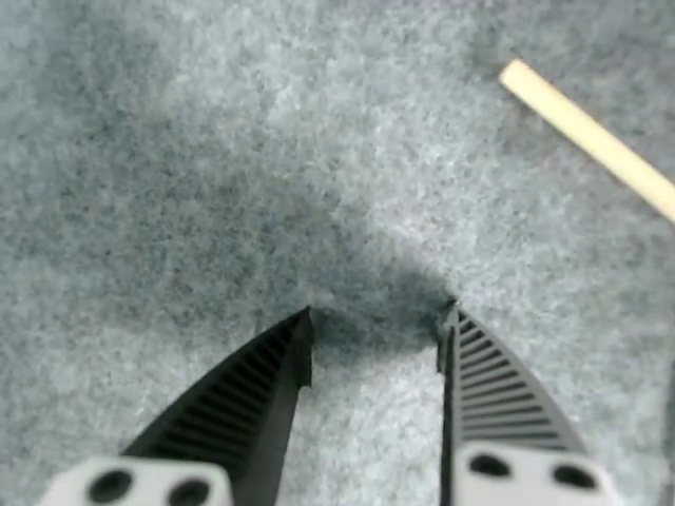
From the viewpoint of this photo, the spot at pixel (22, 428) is 140 millimetres away.
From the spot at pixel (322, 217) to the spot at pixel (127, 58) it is 61 millimetres.
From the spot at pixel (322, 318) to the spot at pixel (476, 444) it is 53 millimetres.
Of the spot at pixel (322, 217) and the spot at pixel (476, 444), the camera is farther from the spot at pixel (322, 217).
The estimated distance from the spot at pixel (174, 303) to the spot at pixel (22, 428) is 64 millimetres.
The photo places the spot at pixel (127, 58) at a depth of 116 millimetres.
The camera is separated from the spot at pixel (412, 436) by 124 millimetres.
